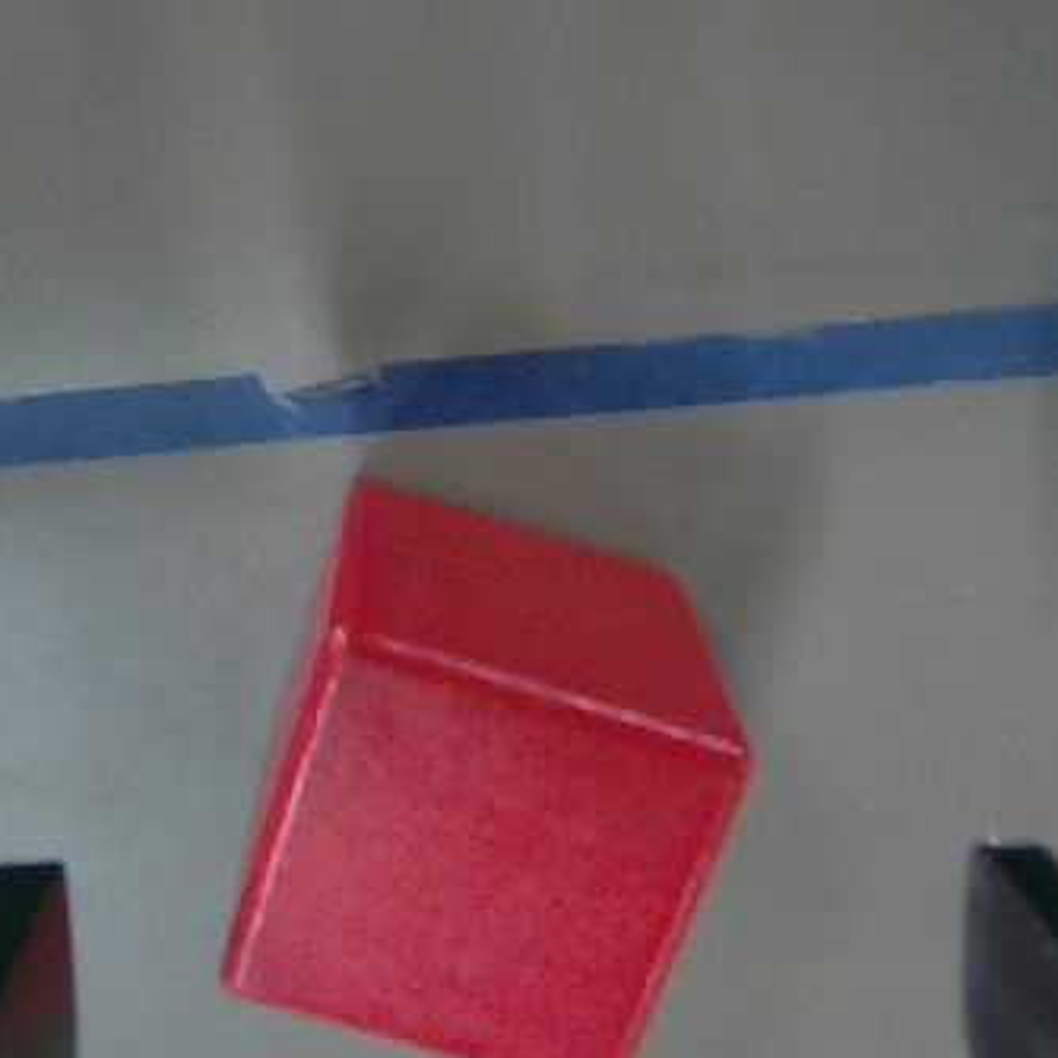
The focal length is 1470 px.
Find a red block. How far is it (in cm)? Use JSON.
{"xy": [508, 774], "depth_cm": 16.2}
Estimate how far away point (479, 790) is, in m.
0.163
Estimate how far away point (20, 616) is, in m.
0.211
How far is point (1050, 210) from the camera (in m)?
0.194
